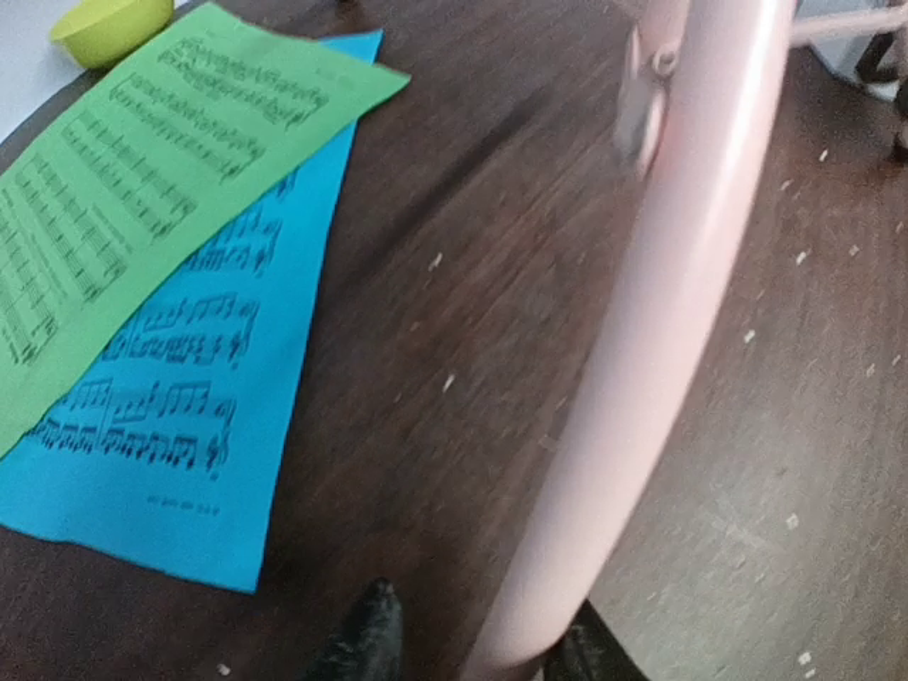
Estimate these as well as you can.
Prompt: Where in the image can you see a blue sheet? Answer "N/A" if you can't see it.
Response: (185, 383)

